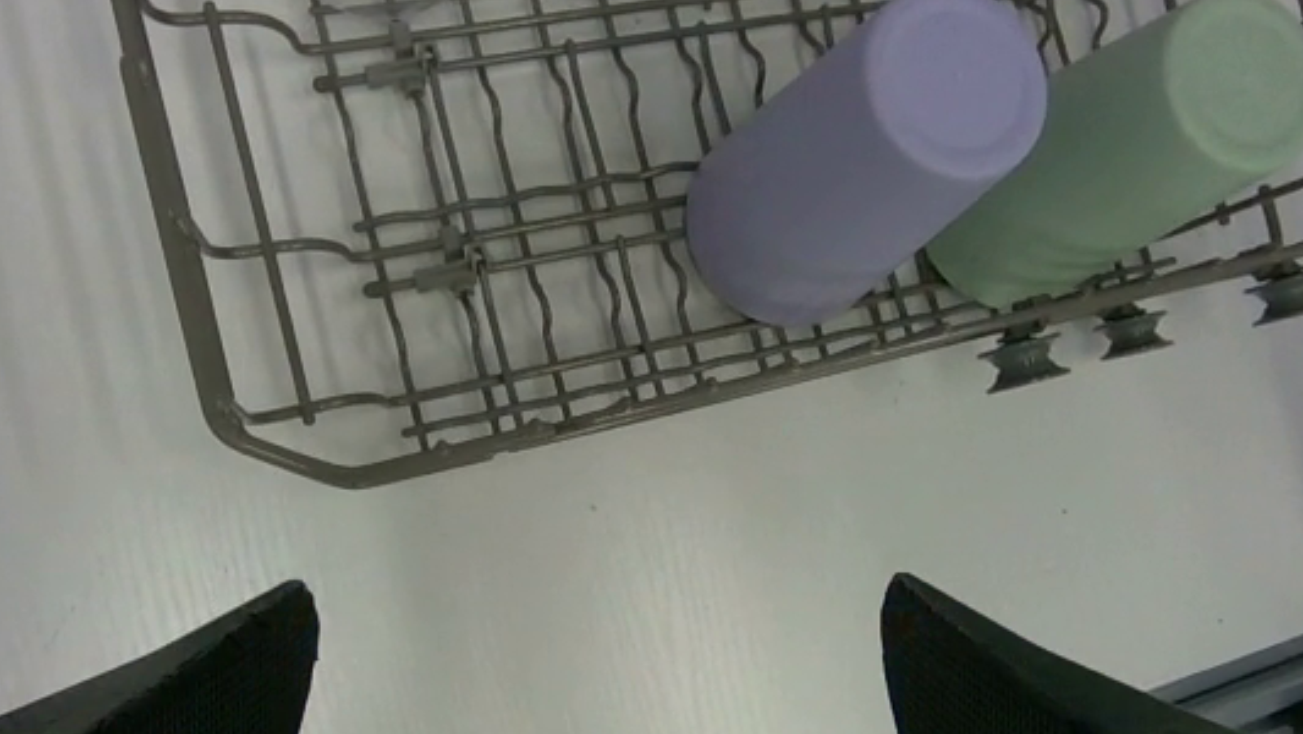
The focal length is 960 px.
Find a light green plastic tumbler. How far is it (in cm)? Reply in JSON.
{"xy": [1203, 101], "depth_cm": 29.3}
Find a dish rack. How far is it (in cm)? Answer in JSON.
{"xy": [497, 297], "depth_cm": 38.2}
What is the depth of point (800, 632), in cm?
40.6
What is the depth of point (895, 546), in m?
0.417
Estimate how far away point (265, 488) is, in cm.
36.4
